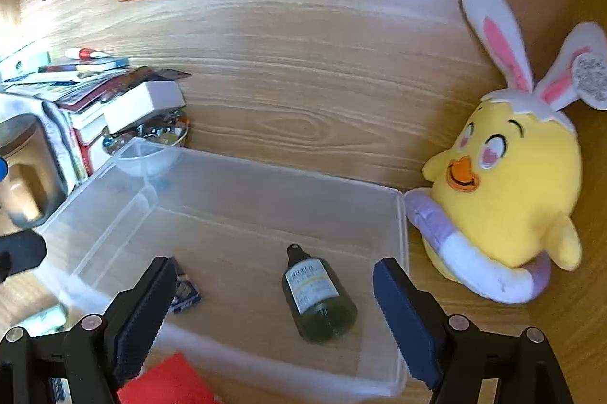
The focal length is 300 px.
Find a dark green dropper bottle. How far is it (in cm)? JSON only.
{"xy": [319, 306], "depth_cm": 17.0}
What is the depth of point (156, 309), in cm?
8.5
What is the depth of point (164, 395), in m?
0.12
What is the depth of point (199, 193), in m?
0.29
